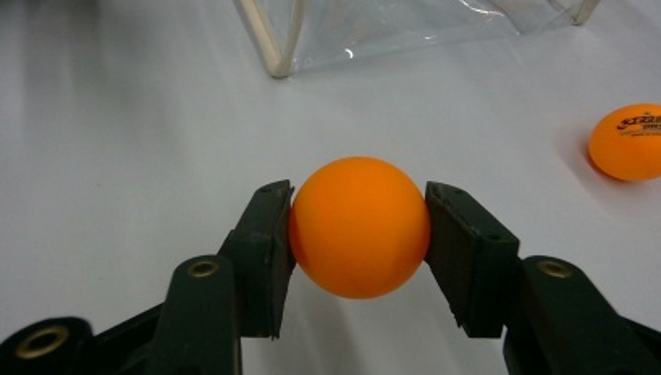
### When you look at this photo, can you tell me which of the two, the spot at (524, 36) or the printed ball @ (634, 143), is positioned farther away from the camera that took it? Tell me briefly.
Farther: the spot at (524, 36)

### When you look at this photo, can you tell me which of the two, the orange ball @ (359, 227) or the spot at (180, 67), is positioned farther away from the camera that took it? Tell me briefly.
Farther: the spot at (180, 67)

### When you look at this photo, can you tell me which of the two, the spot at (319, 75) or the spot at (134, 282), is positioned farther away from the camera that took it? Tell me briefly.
Farther: the spot at (319, 75)

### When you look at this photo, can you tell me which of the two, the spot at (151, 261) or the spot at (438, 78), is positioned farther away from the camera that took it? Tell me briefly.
Farther: the spot at (438, 78)

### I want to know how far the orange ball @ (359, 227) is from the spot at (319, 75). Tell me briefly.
Looks like 6.0 in.

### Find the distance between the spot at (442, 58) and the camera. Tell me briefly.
It's about 8.9 in away.

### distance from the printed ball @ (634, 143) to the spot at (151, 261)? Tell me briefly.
About 9.0 in apart.

